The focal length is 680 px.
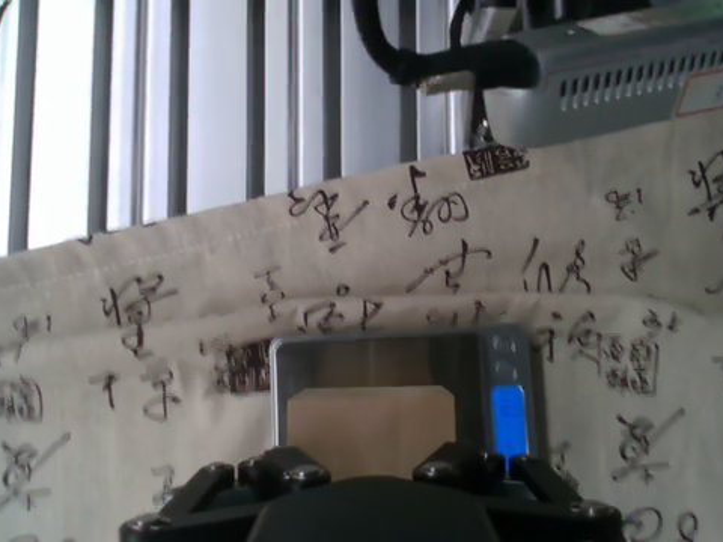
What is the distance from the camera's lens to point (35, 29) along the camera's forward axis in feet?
1.17

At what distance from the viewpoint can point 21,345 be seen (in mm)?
314

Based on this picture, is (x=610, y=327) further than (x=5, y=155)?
No

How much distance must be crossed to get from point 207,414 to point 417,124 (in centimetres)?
18.0

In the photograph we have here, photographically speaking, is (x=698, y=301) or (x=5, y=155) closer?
(x=698, y=301)

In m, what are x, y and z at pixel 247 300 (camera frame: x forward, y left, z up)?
(0.332, 0.055, -0.014)

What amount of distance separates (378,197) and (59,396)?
0.604ft

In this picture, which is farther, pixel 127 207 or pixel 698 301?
pixel 127 207

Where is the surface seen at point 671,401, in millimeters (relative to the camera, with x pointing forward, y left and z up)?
(331, -152, -64)

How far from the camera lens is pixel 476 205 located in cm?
33.9

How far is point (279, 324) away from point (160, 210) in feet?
0.28

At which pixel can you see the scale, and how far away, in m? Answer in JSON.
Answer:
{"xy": [395, 359], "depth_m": 0.326}

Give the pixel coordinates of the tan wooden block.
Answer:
(368,414)

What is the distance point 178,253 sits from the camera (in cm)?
34.2

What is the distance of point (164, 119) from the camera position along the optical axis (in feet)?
1.15

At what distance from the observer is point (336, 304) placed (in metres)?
0.33

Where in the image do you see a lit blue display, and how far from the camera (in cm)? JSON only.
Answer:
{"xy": [508, 419], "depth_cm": 32.5}

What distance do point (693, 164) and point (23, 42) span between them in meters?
0.35

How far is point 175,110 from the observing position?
35.2 cm

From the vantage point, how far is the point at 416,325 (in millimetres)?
329
